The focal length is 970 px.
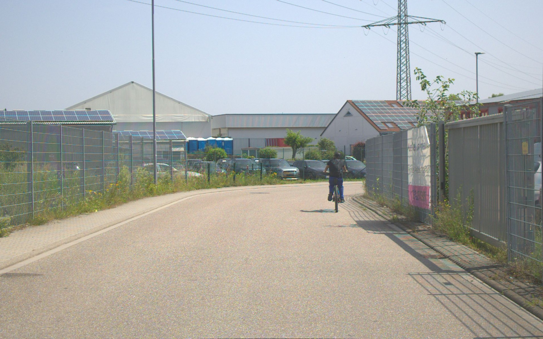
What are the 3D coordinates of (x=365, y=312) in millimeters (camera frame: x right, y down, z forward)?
(917, 1400, 9298)

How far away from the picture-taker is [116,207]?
83.7 feet

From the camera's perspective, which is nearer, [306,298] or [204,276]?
[306,298]

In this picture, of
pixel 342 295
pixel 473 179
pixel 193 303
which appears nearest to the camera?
pixel 193 303

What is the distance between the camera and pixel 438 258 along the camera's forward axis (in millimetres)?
14411

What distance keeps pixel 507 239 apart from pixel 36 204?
9.54 m

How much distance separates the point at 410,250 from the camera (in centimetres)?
1541

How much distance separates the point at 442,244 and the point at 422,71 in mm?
5710

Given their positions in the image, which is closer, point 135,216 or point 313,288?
point 313,288

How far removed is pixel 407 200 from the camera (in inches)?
959

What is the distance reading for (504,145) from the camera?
14.7 metres

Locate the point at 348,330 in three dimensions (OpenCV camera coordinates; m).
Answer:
(0.68, 1.41, 8.32)

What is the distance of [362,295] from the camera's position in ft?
34.2

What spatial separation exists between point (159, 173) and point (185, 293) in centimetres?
2479

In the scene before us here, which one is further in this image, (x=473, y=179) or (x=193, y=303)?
(x=473, y=179)

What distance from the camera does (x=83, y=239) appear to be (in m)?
16.5

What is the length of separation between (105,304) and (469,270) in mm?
5297

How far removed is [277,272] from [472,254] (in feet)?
11.5

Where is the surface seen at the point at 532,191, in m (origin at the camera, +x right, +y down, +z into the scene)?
(3.19, 0.30, 11.75)

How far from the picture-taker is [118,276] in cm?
1173

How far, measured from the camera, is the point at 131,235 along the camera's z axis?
1761 cm

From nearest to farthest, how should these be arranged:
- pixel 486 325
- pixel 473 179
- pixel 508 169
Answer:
pixel 486 325 < pixel 508 169 < pixel 473 179

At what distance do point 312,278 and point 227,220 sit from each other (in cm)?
1006
